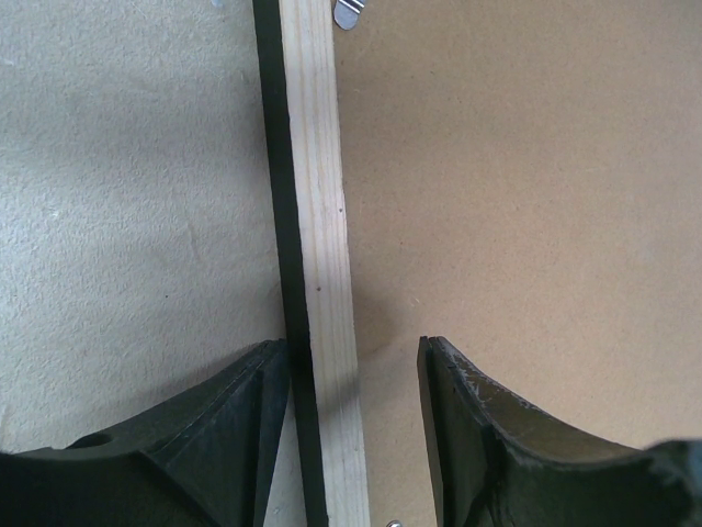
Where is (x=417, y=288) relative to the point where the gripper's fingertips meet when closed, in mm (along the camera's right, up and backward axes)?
(24, 17, -26)

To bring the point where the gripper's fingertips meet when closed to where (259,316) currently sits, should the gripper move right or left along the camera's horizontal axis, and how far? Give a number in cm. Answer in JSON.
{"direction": "left", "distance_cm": 3.0}

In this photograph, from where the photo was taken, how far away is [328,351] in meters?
0.154

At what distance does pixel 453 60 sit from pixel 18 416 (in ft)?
0.566

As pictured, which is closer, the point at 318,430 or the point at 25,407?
the point at 25,407

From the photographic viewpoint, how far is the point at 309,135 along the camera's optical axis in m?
0.143

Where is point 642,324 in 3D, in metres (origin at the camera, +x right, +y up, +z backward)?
(0.162, -0.034, -0.251)

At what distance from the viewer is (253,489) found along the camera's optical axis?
109mm

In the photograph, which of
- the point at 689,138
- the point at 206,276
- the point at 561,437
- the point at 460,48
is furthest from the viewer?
the point at 689,138

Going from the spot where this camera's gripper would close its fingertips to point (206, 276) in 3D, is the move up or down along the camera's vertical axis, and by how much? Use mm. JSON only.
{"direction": "up", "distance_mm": 23}

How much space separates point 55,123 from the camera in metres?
0.120

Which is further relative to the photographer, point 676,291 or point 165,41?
point 676,291

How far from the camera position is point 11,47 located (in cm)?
11.4

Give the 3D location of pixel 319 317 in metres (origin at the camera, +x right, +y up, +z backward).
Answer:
(-0.010, -0.017, -0.150)

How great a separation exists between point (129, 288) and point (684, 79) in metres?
0.289

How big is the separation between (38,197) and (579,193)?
0.206m

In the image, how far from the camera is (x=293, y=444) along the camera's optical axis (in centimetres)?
16.0

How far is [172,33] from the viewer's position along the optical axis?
0.424 ft

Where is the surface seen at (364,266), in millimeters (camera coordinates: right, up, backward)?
(5, -1, -162)

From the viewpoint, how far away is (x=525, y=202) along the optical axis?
0.645ft

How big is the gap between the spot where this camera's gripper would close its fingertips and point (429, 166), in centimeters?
7.1

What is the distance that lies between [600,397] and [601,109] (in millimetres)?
147

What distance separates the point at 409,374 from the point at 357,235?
0.058 m

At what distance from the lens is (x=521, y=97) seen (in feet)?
0.618

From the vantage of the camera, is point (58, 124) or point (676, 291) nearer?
point (58, 124)

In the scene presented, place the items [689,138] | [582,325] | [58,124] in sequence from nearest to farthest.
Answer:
[58,124] < [582,325] < [689,138]

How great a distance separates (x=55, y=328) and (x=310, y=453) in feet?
0.280
